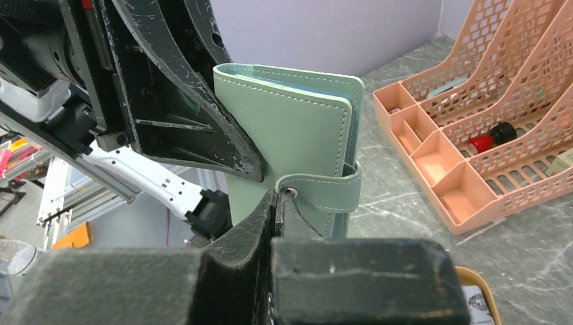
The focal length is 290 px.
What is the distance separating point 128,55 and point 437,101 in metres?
0.613

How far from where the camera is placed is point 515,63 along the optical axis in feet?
1.931

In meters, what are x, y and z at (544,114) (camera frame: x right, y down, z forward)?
(0.517, -0.095, 0.593)

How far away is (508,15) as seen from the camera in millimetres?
503

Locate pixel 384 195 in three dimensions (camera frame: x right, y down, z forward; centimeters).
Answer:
(18.9, 7.0, 60.1)

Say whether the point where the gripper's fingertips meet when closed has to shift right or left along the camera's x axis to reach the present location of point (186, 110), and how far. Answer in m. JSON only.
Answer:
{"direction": "left", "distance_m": 0.053}

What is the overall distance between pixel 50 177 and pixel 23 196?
200.1 cm

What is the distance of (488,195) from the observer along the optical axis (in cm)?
46.6

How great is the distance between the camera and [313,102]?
0.127 meters

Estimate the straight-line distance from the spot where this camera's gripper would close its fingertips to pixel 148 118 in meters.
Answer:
0.089

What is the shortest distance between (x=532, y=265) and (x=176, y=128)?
1.836 ft

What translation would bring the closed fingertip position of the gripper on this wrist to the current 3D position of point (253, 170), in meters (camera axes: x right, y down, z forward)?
(-0.015, -0.014, 0.008)

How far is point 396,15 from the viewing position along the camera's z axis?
0.773 meters

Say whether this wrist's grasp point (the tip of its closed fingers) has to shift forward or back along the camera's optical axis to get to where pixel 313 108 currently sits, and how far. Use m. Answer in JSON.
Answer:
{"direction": "back", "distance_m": 0.021}

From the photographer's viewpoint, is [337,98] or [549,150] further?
[549,150]

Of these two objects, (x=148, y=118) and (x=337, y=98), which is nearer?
(x=337, y=98)

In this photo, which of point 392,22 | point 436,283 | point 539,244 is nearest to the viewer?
point 436,283

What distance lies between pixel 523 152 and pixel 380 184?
25.8 centimetres

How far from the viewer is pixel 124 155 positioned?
487mm

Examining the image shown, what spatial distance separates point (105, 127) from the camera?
0.164 m

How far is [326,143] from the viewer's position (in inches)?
5.25

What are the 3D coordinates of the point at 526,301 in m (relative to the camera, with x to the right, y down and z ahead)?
(0.349, 0.209, 0.432)

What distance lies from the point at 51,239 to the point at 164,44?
0.974 m

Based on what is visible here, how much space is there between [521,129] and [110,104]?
2.307 ft

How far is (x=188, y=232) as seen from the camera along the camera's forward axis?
2.290ft

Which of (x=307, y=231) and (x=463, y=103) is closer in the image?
(x=307, y=231)

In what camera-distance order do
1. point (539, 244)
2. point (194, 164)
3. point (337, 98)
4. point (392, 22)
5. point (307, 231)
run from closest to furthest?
1. point (307, 231)
2. point (337, 98)
3. point (194, 164)
4. point (539, 244)
5. point (392, 22)
